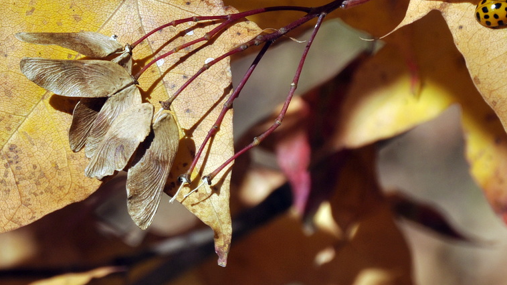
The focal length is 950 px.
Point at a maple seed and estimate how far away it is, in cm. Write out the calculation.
Location: (152, 170)
Opposite edges: (136, 224), (170, 112)
Apparent size = √((170 - 136)² + (224 - 112)²) = 117 px
Actual size ≈ 1.7 cm
Distance = focal length · actual size / apparent size = 950 · 1.7 / 117 = 13.8 cm
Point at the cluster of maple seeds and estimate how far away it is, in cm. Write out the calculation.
Location: (110, 116)
Opposite edges: (57, 33), (158, 202)
Apparent size = √((158 - 57)² + (202 - 33)²) = 197 px
Actual size ≈ 2.8 cm
Distance = focal length · actual size / apparent size = 950 · 2.8 / 197 = 13.5 cm
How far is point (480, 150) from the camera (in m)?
0.17
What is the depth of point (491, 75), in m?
0.13
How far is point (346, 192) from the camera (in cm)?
19.1
